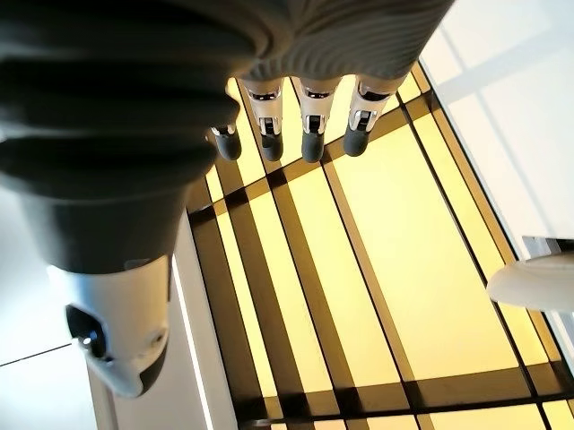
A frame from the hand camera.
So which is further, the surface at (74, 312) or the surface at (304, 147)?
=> surface at (304, 147)
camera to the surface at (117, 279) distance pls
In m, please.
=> 0.069
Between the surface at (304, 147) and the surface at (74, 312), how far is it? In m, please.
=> 0.154
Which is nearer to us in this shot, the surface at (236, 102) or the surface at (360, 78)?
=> surface at (236, 102)
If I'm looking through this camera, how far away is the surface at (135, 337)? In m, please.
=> 0.079
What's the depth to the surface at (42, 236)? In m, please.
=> 0.061
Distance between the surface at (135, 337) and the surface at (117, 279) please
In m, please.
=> 0.020
